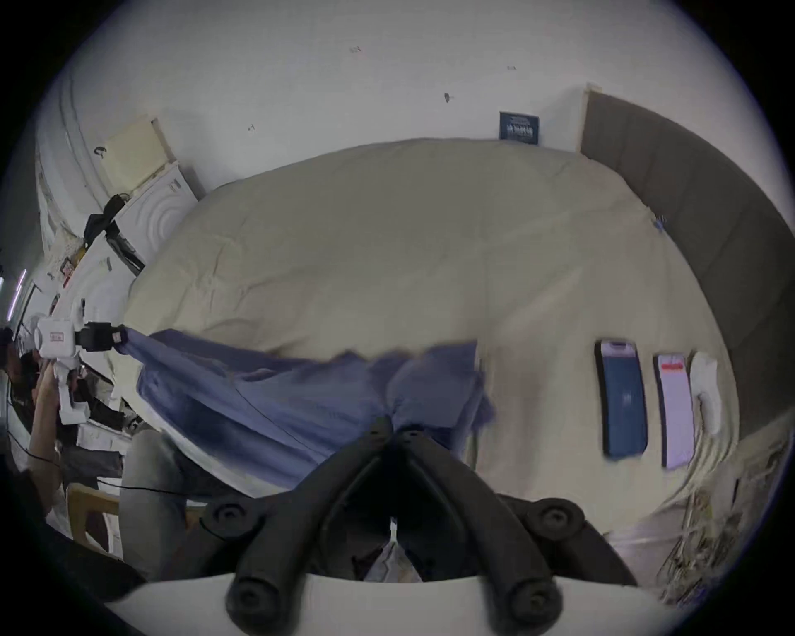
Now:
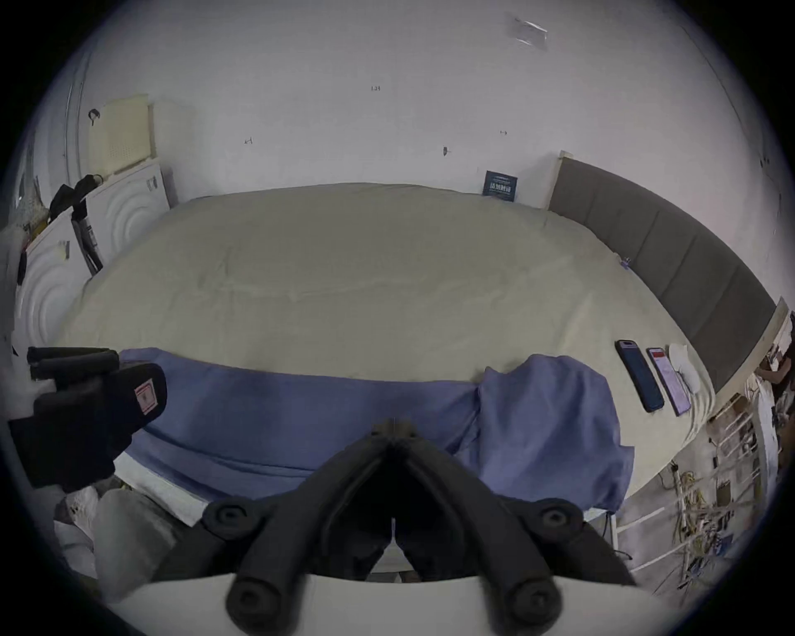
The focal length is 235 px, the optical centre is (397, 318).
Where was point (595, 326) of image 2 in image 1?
[569, 315]
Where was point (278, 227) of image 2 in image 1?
[263, 217]
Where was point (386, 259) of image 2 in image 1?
[331, 241]
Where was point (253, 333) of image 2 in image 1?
[221, 323]
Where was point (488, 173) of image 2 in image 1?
[502, 114]
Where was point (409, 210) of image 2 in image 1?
[390, 173]
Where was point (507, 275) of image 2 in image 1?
[458, 245]
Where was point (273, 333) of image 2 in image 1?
[231, 322]
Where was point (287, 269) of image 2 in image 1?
[255, 263]
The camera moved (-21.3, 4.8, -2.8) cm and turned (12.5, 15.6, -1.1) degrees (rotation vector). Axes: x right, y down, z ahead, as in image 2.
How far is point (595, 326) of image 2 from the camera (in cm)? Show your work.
In image 1: (569, 315)
Lens distortion: too large to triangulate
Depth by eye ≈ 33.2 cm
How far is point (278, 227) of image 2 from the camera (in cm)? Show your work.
In image 1: (263, 217)
Lens distortion: too large to triangulate
Depth by eye ≈ 50.6 cm
